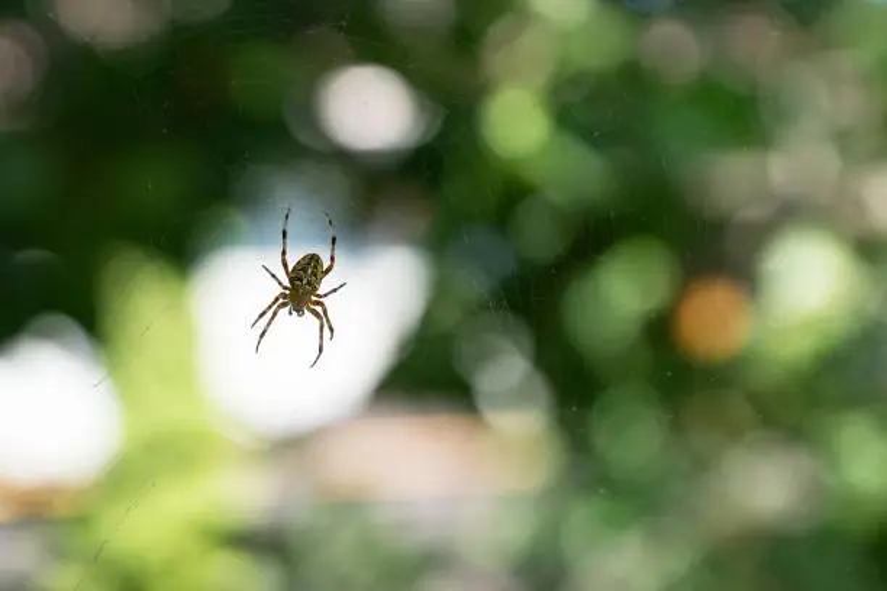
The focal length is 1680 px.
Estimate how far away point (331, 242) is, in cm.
32.3
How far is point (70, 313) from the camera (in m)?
0.32
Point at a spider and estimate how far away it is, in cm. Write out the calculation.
Position in the image: (302, 287)
Edge pixels: (312, 367), (328, 215)
Size in pixels = sqrt((328 - 312)**2 + (367 - 215)**2) = 153 px
Physical size ~ 3.0 cm
Distance from the camera = focal length * physical size / size in pixels = 1680 * 3.0 / 153 = 32.9 cm
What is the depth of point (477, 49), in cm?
32.4
